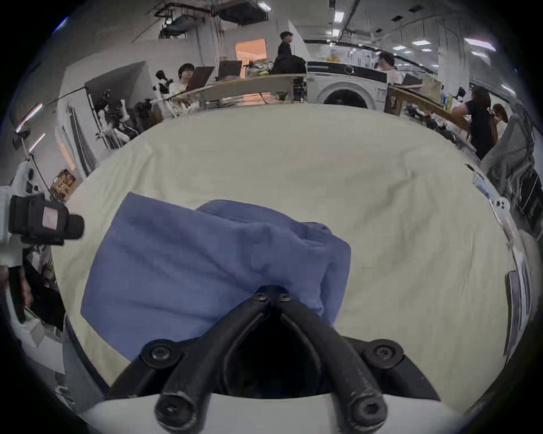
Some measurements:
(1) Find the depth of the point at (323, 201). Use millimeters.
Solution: 180mm
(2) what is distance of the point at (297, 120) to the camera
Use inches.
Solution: 16.5in
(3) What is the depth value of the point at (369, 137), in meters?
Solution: 0.317m
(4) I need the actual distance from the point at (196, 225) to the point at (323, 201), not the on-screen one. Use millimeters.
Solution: 136mm
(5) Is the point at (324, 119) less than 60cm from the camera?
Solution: yes
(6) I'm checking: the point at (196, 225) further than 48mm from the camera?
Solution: yes
